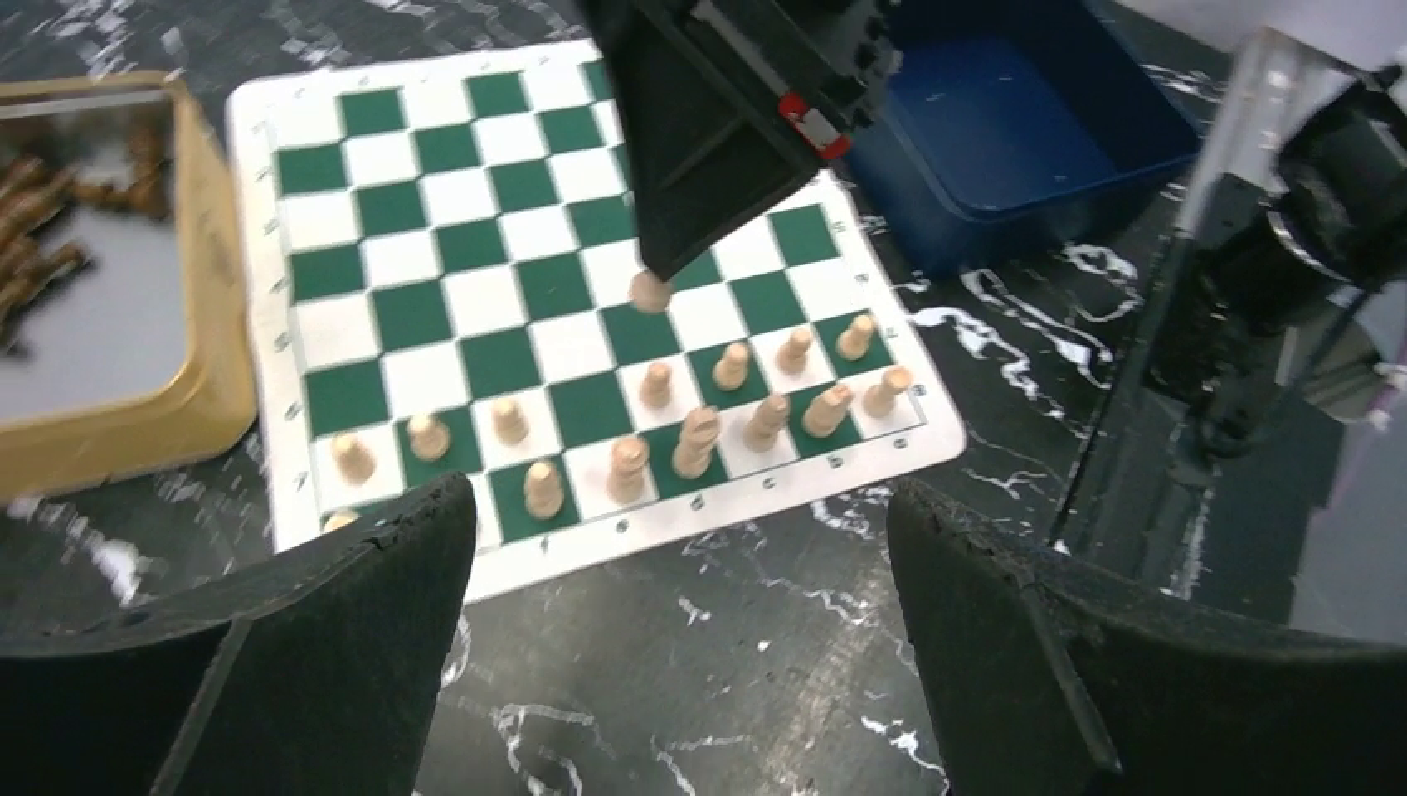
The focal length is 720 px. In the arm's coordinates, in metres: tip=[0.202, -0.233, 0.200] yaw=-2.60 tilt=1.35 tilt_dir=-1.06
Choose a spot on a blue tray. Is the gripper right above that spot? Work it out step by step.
Blue tray: at (1022, 148)
Spot straight below the gripper: (623, 636)
Gap right in the image: about 0.254 m
Gap up in the image: about 0.317 m
Image right, in the arm's axes = (cos(yaw), sin(yaw)) = (cos(-2.60), sin(-2.60)) = (-0.857, -0.516)
Image up, in the arm's axes = (-sin(yaw), cos(yaw)) = (0.516, -0.857)
Move = gap right * image right + gap up * image up = 0.254 * (-0.857, -0.516) + 0.317 * (0.516, -0.857) = (-0.054, -0.403) m
Target = tip + move = (0.202, -0.233) + (-0.054, -0.403) = (0.148, -0.636) m
Length of the move = sqrt((-0.054)^2 + (-0.403)^2) = 0.407 m
Lined up (within 0.02 m)? 0.407 >= 0.02, so no
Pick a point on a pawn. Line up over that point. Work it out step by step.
Pawn: at (896, 380)
Spot straight below the gripper: (623, 636)
Gap right in the image: about 0.127 m
Gap up in the image: about 0.118 m
Image right, in the arm's axes = (cos(yaw), sin(yaw)) = (cos(-2.60), sin(-2.60)) = (-0.857, -0.516)
Image up, in the arm's axes = (-sin(yaw), cos(yaw)) = (0.516, -0.857)
Move = gap right * image right + gap up * image up = 0.127 * (-0.857, -0.516) + 0.118 * (0.516, -0.857) = (-0.048, -0.167) m
Target = tip + move = (0.202, -0.233) + (-0.048, -0.167) = (0.154, -0.400) m
Length of the move = sqrt((-0.048)^2 + (-0.167)^2) = 0.174 m
Already lined up (within 0.02 m)? 0.174 >= 0.02, so no
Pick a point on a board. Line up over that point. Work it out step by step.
Board: at (432, 169)
Spot straight below the gripper: (623, 636)
Gap right in the image: about -0.120 m
Gap up in the image: about 0.253 m
Image right, in the arm's axes = (cos(yaw), sin(yaw)) = (cos(-2.60), sin(-2.60)) = (-0.857, -0.516)
Image up, in the arm's axes = (-sin(yaw), cos(yaw)) = (0.516, -0.857)
Move = gap right * image right + gap up * image up = -0.120 * (-0.857, -0.516) + 0.253 * (0.516, -0.857) = (0.233, -0.155) m
Target = tip + move = (0.202, -0.233) + (0.233, -0.155) = (0.435, -0.388) m
Length of the move = sqrt(0.233^2 + (-0.155)^2) = 0.280 m
Already lined up (within 0.02 m)? 0.280 >= 0.02, so no
